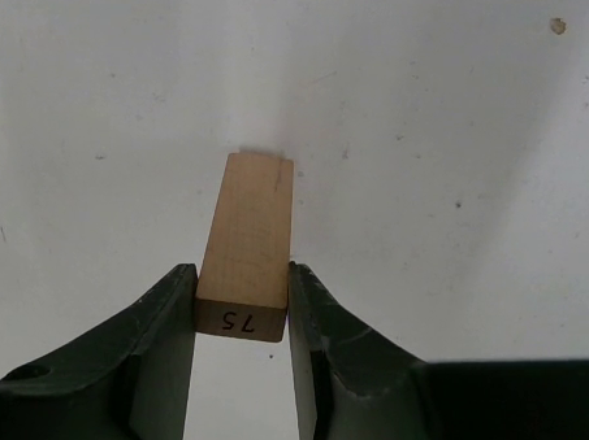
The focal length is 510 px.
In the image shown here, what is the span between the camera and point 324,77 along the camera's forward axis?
6.98 inches

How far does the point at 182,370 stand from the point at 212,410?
0.228 metres

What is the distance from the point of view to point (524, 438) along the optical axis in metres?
0.031

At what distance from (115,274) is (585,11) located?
0.220m

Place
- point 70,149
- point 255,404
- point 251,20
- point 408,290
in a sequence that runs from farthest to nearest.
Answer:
point 255,404 → point 408,290 → point 70,149 → point 251,20

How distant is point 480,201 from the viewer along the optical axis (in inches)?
7.84

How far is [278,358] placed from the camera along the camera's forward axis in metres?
0.274

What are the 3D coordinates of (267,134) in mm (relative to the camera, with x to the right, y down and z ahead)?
(-11, -33, 193)

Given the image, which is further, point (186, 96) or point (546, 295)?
point (546, 295)

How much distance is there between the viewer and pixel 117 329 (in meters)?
0.093

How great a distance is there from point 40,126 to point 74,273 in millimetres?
85

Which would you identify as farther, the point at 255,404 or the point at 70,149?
the point at 255,404

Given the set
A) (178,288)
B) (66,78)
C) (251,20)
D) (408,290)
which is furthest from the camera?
(408,290)

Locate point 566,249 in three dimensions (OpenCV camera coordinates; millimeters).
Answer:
(107, 12, 207)

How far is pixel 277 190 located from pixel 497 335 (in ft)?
0.450

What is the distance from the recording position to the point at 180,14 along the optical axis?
0.557 feet

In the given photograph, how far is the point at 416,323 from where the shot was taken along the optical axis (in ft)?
0.800

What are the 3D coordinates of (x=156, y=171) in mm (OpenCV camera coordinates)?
(-58, -20, 211)

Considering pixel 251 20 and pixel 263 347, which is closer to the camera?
pixel 251 20

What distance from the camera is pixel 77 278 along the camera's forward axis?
257 millimetres

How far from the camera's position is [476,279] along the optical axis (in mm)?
223

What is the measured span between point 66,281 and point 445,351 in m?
0.195

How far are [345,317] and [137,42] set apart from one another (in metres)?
0.131
